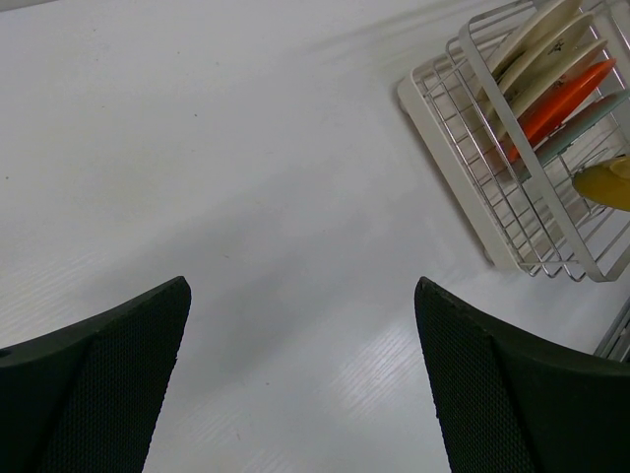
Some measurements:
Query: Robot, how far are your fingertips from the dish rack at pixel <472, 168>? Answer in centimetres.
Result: 42.8
